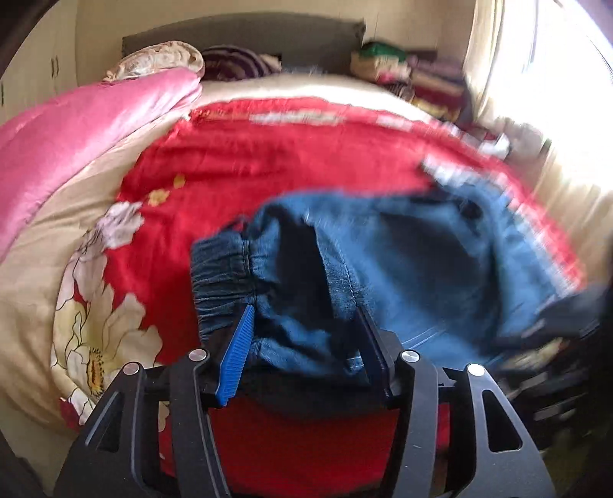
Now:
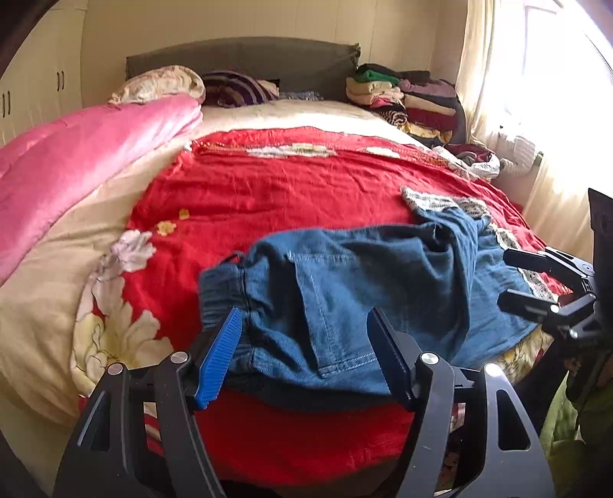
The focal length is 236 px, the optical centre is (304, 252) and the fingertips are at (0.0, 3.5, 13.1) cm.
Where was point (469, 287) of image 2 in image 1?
[502, 264]
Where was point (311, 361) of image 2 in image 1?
[337, 350]
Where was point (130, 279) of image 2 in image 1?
[113, 257]
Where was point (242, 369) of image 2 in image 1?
[249, 363]
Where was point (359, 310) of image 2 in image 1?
[390, 288]
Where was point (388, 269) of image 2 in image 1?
[419, 241]
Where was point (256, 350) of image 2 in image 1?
[264, 340]
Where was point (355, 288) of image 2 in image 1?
[383, 261]
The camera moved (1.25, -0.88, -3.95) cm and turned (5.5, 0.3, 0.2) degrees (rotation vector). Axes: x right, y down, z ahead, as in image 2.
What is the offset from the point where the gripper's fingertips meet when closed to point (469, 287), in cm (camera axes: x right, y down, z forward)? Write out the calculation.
Same point in image 1: (502, 264)
Lens distortion: too large to triangulate
Depth ~ 20.8 cm
Right of the camera ~ 18.0 cm
Down from the camera ~ 3.8 cm
From the fingertips = (right, down, depth) - fingertips = (18.0, 3.8, 20.8) - (0.0, 3.5, 13.1) = (18.0, 0.3, 7.7) cm
Between the fingers? no
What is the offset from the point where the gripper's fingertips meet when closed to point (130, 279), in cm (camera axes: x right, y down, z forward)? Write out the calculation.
Same point in image 1: (113, 257)
Lens distortion: too large to triangulate
Depth ~ 19.3 cm
Right of the camera ~ -17.9 cm
Down from the camera ~ 2.8 cm
From the fingertips = (right, down, depth) - fingertips = (-17.9, 2.8, 19.3) - (0.0, 3.5, 13.1) = (-17.9, -0.7, 6.2) cm
Between the fingers? no
